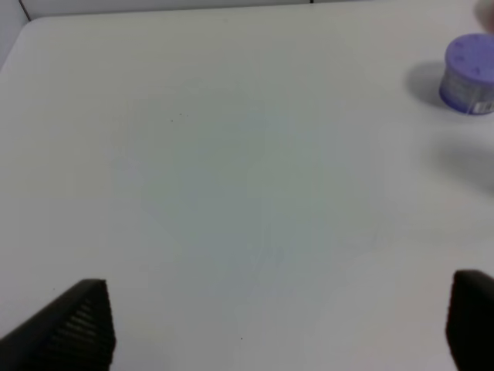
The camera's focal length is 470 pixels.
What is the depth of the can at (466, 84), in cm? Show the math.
True size ≈ 8.6 cm
Endpoints: (466, 35), (466, 114)
Size in the image = 114 − 35 = 79 px
Distance from the camera = focal length × true size ÷ size in the image = 470 × 8.6 ÷ 79 = 51.2 cm
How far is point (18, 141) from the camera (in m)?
0.523
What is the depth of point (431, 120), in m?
0.500
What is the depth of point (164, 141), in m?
0.507
